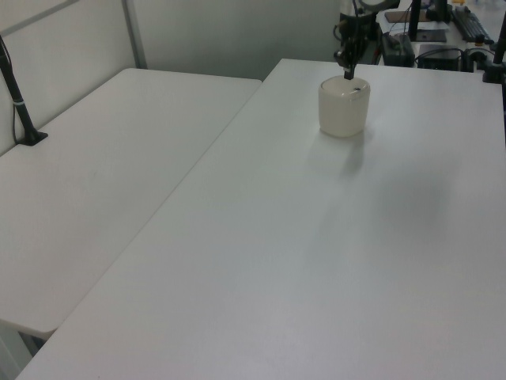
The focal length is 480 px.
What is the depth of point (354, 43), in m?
1.193
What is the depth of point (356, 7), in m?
1.110
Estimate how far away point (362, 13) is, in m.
1.110
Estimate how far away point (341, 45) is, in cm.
119.0
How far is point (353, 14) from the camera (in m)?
1.122
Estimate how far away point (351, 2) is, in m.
1.106
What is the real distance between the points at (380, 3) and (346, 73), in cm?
28.6
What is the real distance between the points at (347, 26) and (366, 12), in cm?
5.5
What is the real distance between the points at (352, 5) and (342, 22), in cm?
5.5
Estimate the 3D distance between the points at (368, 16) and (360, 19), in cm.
2.6
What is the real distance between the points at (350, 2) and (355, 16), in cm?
3.9
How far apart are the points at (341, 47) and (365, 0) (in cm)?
20.2
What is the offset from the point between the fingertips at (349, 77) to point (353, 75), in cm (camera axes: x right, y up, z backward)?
0.8, 0.4, 1.1
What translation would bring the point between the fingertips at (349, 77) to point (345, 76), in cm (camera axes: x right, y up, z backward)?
-1.1, 0.1, 1.4
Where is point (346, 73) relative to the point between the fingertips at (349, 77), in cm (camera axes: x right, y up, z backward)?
-1.1, 0.7, 2.2
